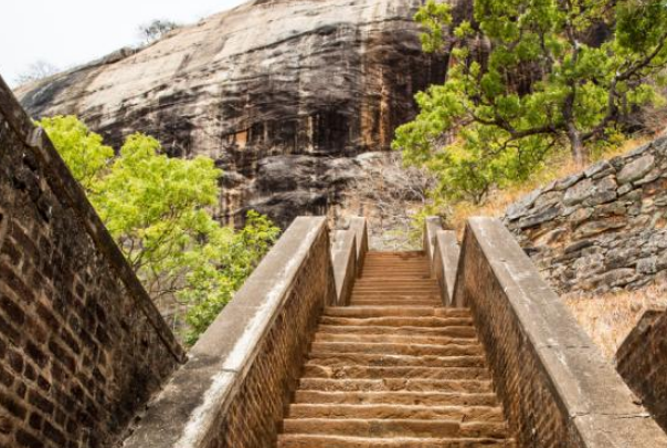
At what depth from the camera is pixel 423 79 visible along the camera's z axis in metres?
26.7

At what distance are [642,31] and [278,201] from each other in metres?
16.9

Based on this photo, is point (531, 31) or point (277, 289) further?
point (531, 31)

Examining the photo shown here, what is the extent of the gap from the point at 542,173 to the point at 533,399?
42.1ft

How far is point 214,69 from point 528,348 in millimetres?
26160

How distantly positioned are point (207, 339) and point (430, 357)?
2345 millimetres

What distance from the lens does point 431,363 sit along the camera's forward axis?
564 cm

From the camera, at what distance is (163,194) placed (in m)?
12.9

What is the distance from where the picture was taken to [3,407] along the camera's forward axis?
2.38m

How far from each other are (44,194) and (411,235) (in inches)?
651

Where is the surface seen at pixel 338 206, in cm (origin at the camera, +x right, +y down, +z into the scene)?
(20, -72, 2439)

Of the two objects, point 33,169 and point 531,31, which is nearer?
point 33,169

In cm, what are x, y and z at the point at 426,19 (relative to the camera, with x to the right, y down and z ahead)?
(238, -521, 1530)

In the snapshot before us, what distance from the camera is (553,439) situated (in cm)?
350

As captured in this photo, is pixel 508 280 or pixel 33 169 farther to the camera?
pixel 508 280

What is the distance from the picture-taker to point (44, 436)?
2631 mm

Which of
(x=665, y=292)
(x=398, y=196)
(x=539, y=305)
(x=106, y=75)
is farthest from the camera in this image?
(x=106, y=75)

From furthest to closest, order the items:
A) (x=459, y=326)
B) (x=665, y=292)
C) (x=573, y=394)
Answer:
(x=665, y=292), (x=459, y=326), (x=573, y=394)

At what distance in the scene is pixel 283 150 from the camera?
25.4 meters

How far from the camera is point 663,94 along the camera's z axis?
24.1 meters

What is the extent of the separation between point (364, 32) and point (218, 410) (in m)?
25.5

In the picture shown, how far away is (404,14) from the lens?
2744 centimetres

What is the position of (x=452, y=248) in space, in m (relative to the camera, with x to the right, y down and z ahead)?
(2.08, 0.43, 10.52)
